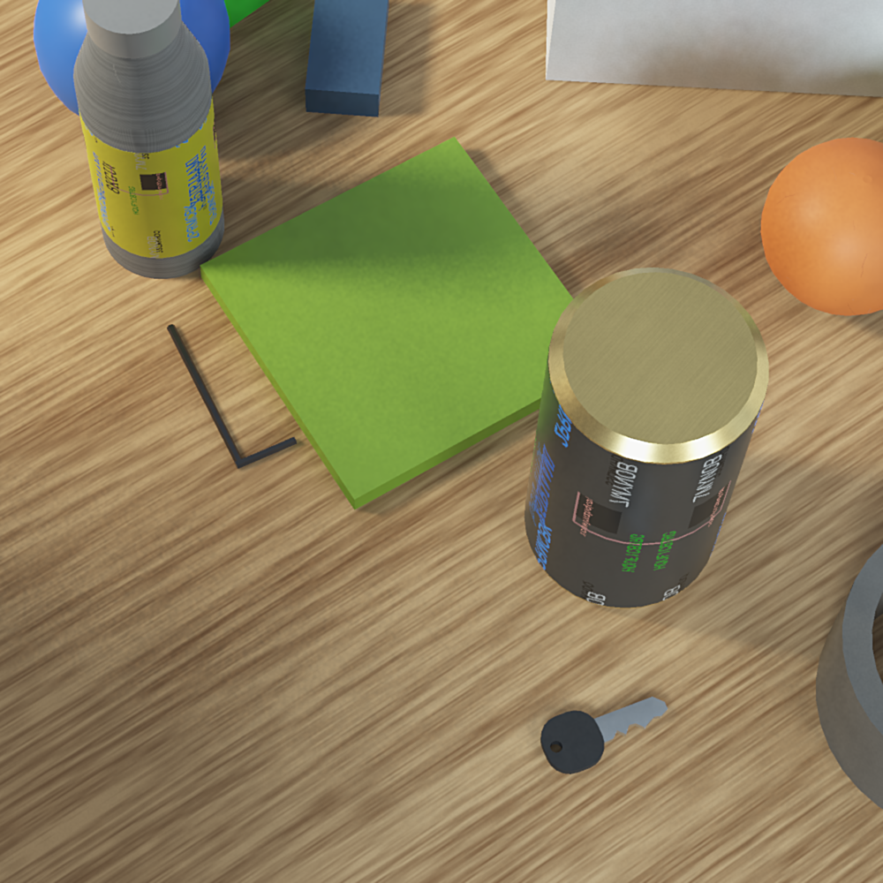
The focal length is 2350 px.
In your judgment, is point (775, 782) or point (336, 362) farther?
point (336, 362)

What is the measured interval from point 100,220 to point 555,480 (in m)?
0.208

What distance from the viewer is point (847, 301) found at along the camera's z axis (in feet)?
2.666

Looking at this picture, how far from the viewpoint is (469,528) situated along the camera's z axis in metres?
0.806

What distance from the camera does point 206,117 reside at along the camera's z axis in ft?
2.552

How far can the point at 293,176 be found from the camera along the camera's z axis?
34.09 inches

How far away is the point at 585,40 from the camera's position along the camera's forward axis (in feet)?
2.833

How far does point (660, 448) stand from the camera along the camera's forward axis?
68.7 centimetres

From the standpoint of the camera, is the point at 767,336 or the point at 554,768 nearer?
the point at 554,768

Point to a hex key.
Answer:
(215, 412)

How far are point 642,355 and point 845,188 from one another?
0.140 m

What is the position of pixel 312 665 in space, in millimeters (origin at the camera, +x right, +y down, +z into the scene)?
(-43, 74, 782)

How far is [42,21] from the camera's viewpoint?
0.829 meters

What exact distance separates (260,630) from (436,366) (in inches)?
4.44

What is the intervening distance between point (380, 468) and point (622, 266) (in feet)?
0.403

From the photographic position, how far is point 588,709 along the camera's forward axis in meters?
0.779

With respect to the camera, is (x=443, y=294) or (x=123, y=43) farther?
(x=443, y=294)

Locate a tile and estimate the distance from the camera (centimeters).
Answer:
(396, 319), 83.1 centimeters

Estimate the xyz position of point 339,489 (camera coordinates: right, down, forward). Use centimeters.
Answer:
(-3.5, 1.7, 81.1)
